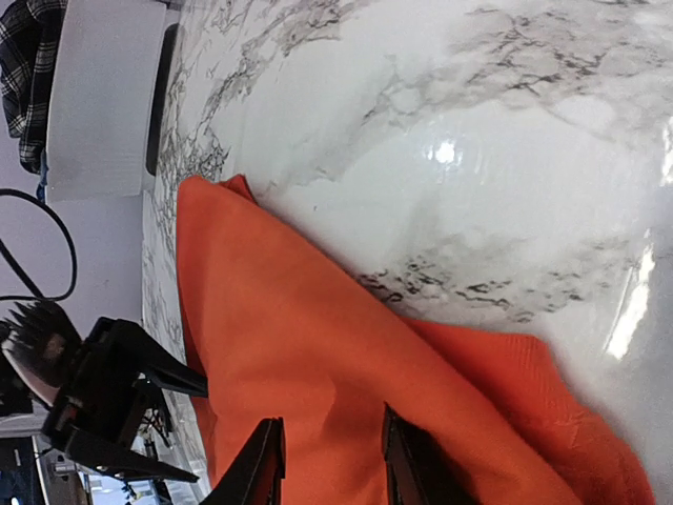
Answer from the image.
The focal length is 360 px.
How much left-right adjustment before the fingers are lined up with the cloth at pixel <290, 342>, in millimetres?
Left by 14 mm
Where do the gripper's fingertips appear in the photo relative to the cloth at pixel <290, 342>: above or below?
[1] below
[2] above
[1] below
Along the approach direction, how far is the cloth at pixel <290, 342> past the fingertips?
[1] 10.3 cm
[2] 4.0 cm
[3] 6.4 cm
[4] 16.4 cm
[2] 4.0 cm
